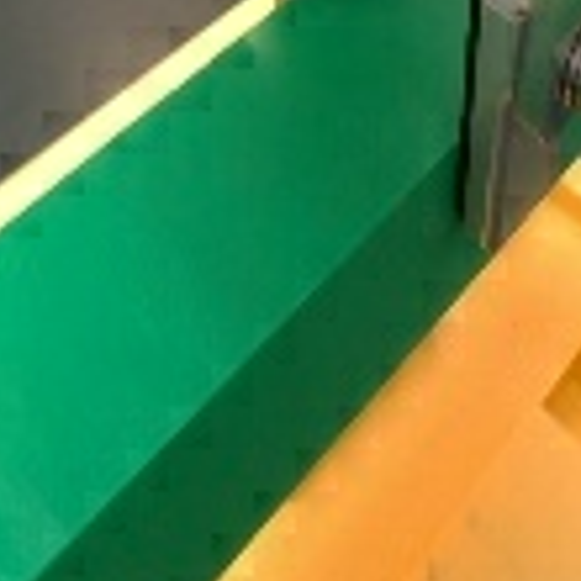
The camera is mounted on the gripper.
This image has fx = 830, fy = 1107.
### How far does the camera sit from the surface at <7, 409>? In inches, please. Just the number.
4.1

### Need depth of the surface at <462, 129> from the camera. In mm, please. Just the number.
123

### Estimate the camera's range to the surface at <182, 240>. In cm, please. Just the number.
11.6

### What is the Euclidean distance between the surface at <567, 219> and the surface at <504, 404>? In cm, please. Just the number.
6.8

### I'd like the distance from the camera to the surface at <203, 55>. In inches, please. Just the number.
12.7

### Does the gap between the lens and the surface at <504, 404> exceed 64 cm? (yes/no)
No.

